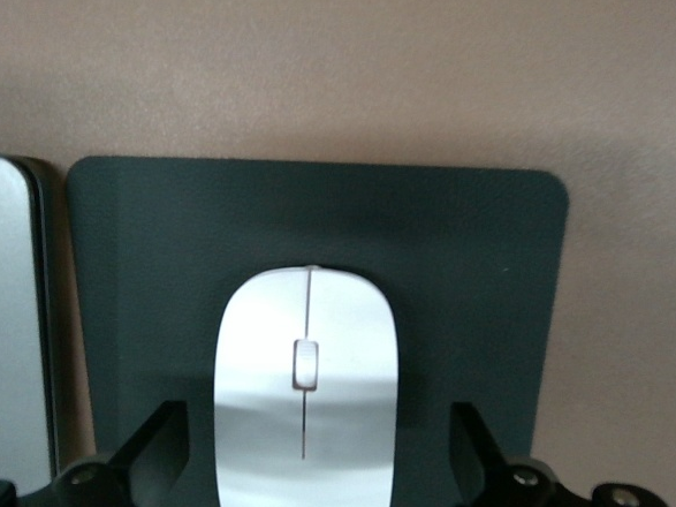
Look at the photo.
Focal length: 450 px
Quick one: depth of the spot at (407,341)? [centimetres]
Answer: About 15.3 centimetres from the camera.
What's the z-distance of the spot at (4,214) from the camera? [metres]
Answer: 0.132 metres.
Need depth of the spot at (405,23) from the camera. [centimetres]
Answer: It's about 13.1 centimetres away.
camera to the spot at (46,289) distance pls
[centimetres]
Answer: Roughly 14.2 centimetres from the viewpoint.
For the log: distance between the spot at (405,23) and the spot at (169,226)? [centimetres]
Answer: My estimate is 9.6 centimetres.
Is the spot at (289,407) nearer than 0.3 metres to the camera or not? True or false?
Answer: true
